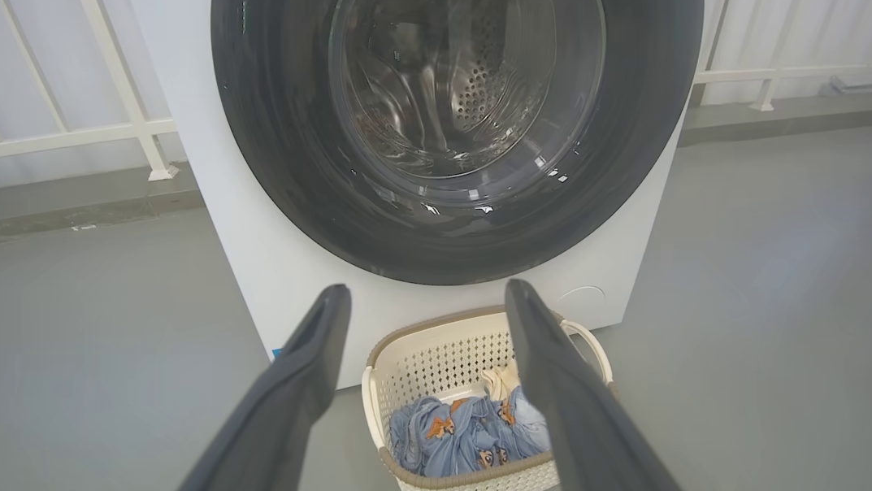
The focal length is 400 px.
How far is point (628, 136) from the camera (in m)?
0.452
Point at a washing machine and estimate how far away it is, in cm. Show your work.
Location: (427, 85)
Opposite edges: (190, 162), (670, 162)
Span in pixels = 670 − 190 = 480 px
True span ≈ 56.6 cm
Distance from the camera = focal length × true span ÷ span in pixels = 400 × 56.6 ÷ 480 = 47.2 cm
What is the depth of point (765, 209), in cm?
103.6
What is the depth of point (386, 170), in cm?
45.5
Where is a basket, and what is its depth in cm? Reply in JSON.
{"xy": [427, 362], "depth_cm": 58.1}
